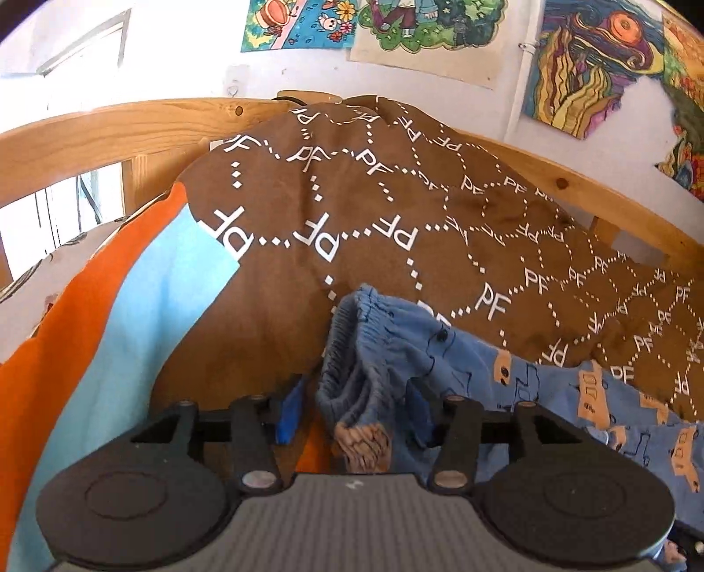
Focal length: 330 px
- nearer to lens (the surface at (236, 374) / the surface at (401, 322)): the surface at (236, 374)
- closest to lens, the surface at (189, 137) or the surface at (497, 192): the surface at (189, 137)
- farther of the surface at (106, 383) and the surface at (467, 227): the surface at (467, 227)
- distance camera to the surface at (559, 325): 27.7cm
- est. distance the surface at (497, 192) to the surface at (559, 325): 17.6cm
